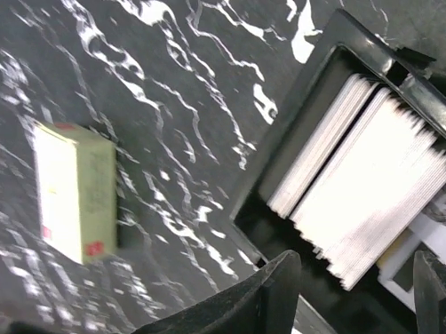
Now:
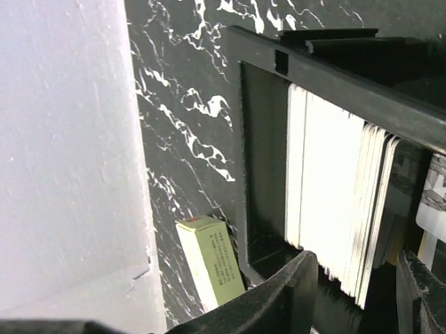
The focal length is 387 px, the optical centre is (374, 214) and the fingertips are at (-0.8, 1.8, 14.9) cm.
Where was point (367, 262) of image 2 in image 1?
[369, 252]
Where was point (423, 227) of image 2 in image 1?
[411, 228]
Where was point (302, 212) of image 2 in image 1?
[310, 191]
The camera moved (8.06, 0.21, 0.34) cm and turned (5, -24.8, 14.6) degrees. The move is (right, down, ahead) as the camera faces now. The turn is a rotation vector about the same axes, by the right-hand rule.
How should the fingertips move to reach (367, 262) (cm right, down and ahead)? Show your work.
Match in image 1: (369, 252)
Lens distortion: small
Without the rotation = (369, 252) rotated by (-5, 24.8, -14.6) degrees = (562, 269)
Parallax in x = 562 - 367 = 195 px
Pixels from centre = 562 - 374 = 188 px
Depth = (focal length × move right - pixels from centre × move ahead) / parallax = (387 × 8.06 - 188 × 0.34) / 195 = (3119.22 - 63.92) / 195 = 3055.3 / 195 = 15.7 cm
Right of the camera = (x - centre x) × depth / focal length = (367 - 374) × 15.7 / 387 = -0.3 cm
Down from the camera = (y - centre y) × depth / focal length = (262 - 214) × 15.7 / 387 = 1.9 cm
From the fingertips = (right, down, depth) - fingertips = (-0.3, 1.9, 15.7) - (-0.8, 1.8, 14.9) = (0.5, 0.1, 0.8) cm
Between the fingers? yes
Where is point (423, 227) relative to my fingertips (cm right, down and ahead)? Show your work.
Match in image 1: (411, 228)
Lens distortion: small
Without the rotation = (411, 228) rotated by (-5, 24.8, -14.6) degrees = (606, 232)
Parallax in x = 606 - 423 = 183 px
Pixels from centre = 606 - 374 = 232 px
Depth = (focal length × move right - pixels from centre × move ahead) / parallax = (387 × 8.06 - 232 × 0.34) / 183 = (3119.22 - 78.88) / 183 = 3040.34 / 183 = 16.6 cm
Right of the camera = (x - centre x) × depth / focal length = (423 - 374) × 16.6 / 387 = 2.1 cm
Down from the camera = (y - centre y) × depth / focal length = (227 - 214) × 16.6 / 387 = 0.6 cm
From the fingertips = (right, down, depth) - fingertips = (2.1, 0.6, 16.6) - (-0.8, 1.8, 14.9) = (2.9, -1.2, 1.7) cm
Between the fingers? no
